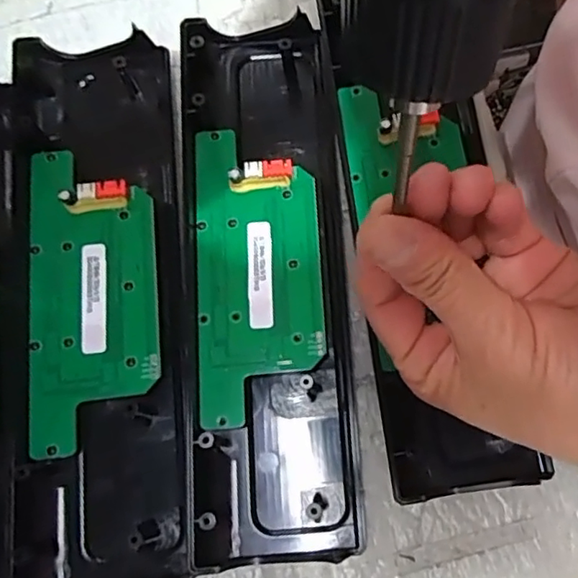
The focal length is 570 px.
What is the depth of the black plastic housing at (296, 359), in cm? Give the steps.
Edge pixels: (254, 31), (278, 561)
Real size ~ 23.7 cm
Size in pixels = sqrt((278 - 254)**2 + (561 - 31)**2) = 531 px
Distance = focal length * real size / size in pixels = 570 * 23.7 / 531 = 25.4 cm
